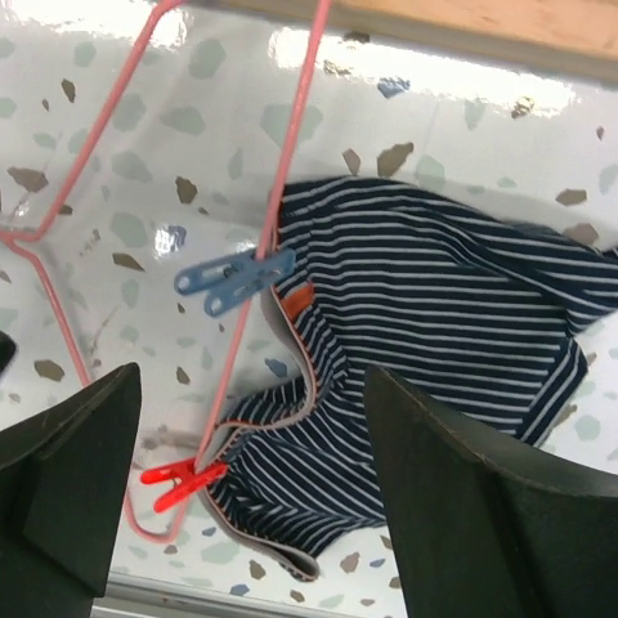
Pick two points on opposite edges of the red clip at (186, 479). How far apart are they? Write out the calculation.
Actual span ≈ 2.0 cm
Edge pixels: (179, 462), (193, 494)
Span in the image = √((193 - 179)² + (494 - 462)²) = 35 px
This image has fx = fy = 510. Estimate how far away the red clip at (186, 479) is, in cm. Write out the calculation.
Depth = focal length · actual span / span in the image = 510 · 2.0 / 35 = 29.1 cm
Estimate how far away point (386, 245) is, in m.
0.254
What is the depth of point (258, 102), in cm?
23.9
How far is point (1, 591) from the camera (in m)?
0.071
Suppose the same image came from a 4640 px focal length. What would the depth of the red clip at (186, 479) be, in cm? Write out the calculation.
Depth = focal length · actual span / span in the image = 4640 · 2.0 / 35 = 265.1 cm
